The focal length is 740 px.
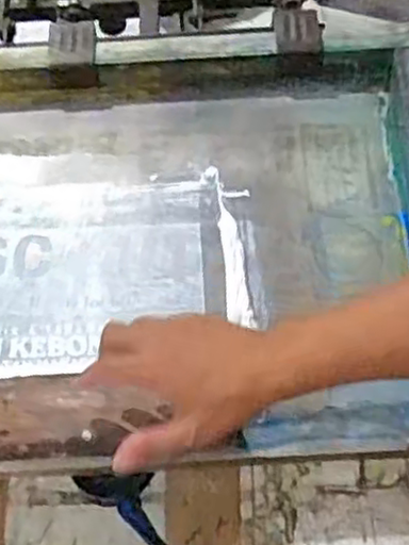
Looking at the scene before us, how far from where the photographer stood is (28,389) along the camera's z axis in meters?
0.636

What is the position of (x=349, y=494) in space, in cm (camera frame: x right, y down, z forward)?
(12.9, 19.7, 65.9)

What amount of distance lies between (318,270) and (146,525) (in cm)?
29.2

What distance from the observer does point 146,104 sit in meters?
0.845

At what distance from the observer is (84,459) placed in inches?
23.39

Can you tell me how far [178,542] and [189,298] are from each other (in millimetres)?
228

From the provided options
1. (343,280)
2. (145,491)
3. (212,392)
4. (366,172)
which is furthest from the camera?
(366,172)

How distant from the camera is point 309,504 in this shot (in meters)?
0.657

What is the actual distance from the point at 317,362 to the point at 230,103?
45.3 cm

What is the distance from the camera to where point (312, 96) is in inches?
33.66

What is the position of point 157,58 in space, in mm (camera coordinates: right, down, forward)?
(-53, -237, 826)

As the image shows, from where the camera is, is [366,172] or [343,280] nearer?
[343,280]

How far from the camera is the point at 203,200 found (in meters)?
0.775

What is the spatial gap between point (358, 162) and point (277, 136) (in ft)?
0.306

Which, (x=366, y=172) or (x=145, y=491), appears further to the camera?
(x=366, y=172)

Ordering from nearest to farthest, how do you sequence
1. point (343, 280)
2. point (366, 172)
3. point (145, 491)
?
1. point (145, 491)
2. point (343, 280)
3. point (366, 172)

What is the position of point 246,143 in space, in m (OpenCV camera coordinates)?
(0.046, -0.144, 0.832)

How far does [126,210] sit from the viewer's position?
2.542ft

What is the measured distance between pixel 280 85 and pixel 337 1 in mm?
1331

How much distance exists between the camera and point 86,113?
84.4 cm

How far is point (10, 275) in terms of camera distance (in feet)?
2.428

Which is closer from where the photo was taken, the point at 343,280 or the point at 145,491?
the point at 145,491

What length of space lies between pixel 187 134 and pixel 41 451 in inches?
16.07
